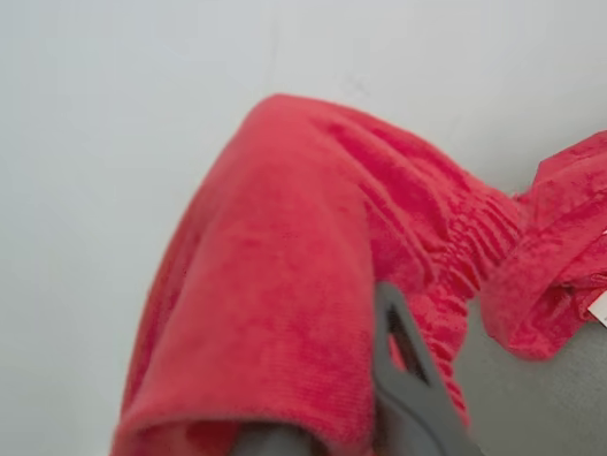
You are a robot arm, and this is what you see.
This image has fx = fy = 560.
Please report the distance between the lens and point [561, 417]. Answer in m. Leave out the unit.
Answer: 0.483
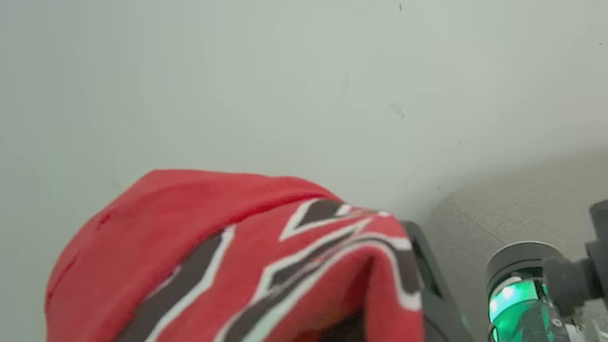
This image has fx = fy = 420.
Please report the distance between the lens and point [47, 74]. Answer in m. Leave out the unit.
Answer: 0.512
